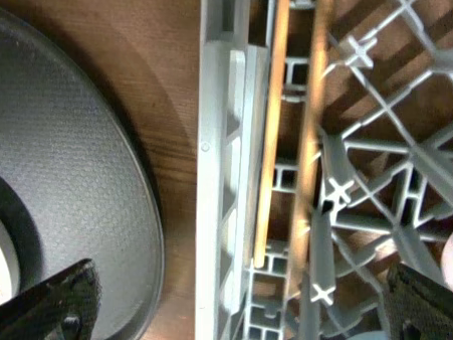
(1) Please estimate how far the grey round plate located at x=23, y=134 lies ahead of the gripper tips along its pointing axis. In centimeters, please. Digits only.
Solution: 18.3
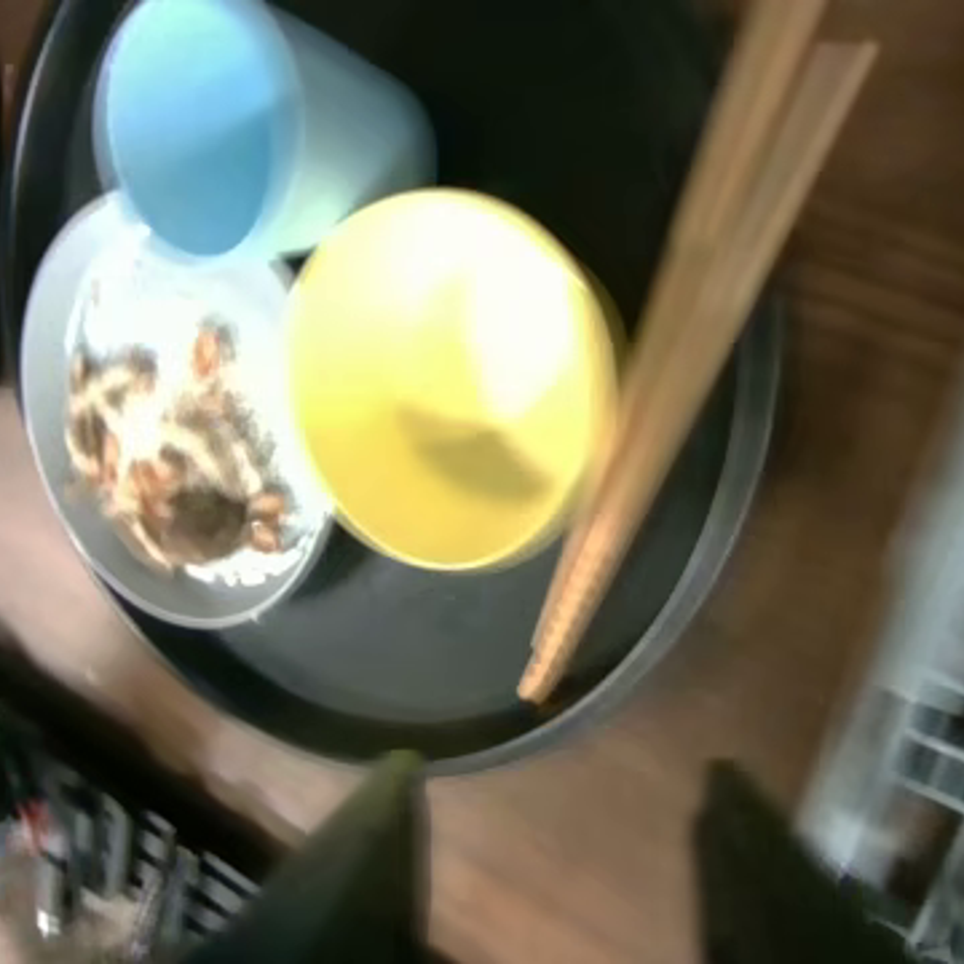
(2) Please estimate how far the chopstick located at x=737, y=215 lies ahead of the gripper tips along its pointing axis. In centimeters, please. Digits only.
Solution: 18.5
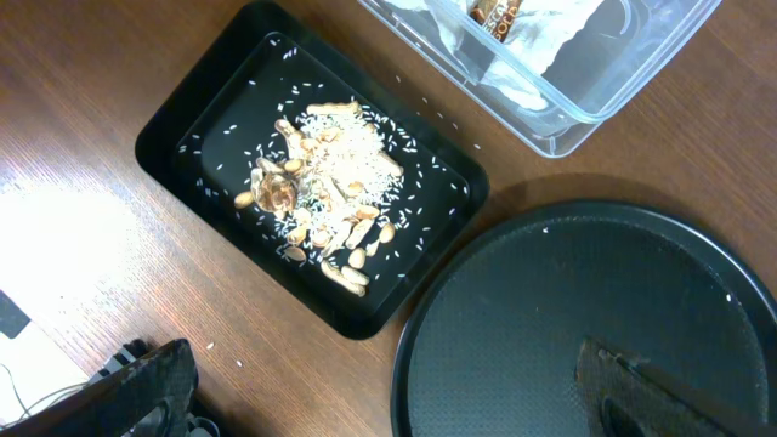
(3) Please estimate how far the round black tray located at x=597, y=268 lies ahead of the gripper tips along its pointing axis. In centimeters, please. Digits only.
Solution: 24.2
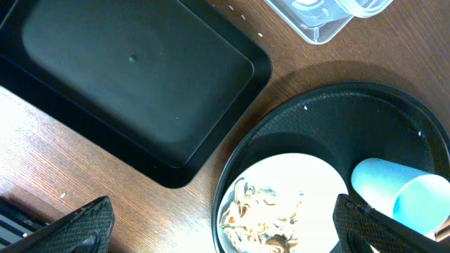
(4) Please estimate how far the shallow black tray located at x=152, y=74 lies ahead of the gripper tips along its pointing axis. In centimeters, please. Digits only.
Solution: 20.0
